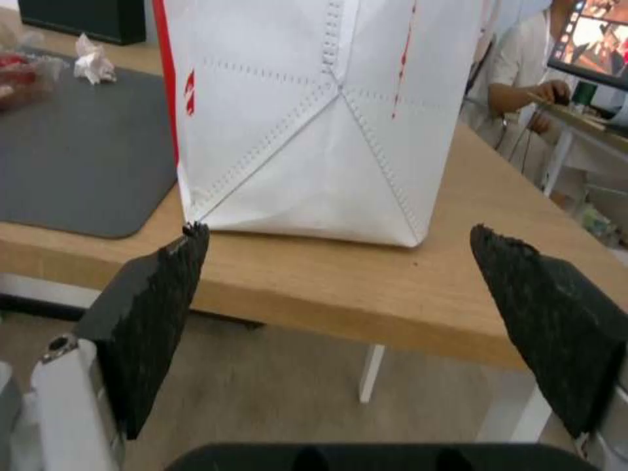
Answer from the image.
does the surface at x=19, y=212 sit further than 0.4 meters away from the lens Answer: No.
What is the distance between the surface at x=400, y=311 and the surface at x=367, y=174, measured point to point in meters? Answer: ~0.084 meters.
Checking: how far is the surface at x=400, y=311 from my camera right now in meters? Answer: ~0.239 meters.
